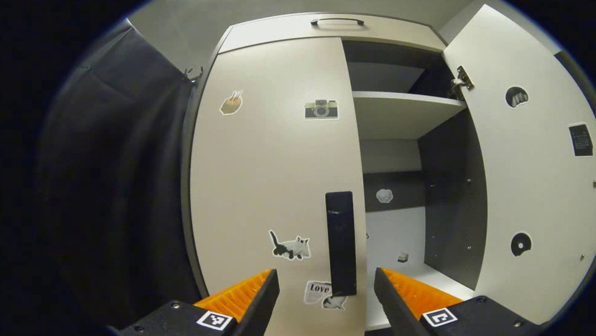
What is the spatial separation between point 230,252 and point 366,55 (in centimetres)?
51.9

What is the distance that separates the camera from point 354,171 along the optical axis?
9.49 inches

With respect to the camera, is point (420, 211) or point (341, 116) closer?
point (341, 116)

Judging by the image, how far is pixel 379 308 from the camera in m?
0.26

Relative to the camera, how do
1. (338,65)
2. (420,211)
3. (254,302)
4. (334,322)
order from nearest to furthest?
(254,302), (334,322), (338,65), (420,211)

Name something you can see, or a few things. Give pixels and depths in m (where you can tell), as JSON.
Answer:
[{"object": "cat", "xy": [290, 247], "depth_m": 0.232}, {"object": "dark vertical handle", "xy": [341, 243], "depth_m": 0.199}, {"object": "shoe cabinet", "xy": [331, 27]}, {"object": "pale shelf", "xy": [404, 109], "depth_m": 0.343}, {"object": "metal hinge", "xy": [460, 80], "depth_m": 0.248}]

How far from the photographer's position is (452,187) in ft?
1.15

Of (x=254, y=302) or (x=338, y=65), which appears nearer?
(x=254, y=302)

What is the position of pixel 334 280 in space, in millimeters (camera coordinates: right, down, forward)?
(39, 149, 191)

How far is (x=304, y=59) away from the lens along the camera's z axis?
0.29m

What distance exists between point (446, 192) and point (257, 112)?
0.46m

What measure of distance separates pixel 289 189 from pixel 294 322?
0.783ft

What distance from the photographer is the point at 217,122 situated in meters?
0.28

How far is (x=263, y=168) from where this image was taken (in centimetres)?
25.6

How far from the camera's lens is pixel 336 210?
0.20m

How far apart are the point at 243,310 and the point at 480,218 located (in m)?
0.41

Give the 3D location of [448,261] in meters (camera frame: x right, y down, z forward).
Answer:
(0.371, 0.260, 0.324)

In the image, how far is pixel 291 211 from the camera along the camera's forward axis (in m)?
0.24
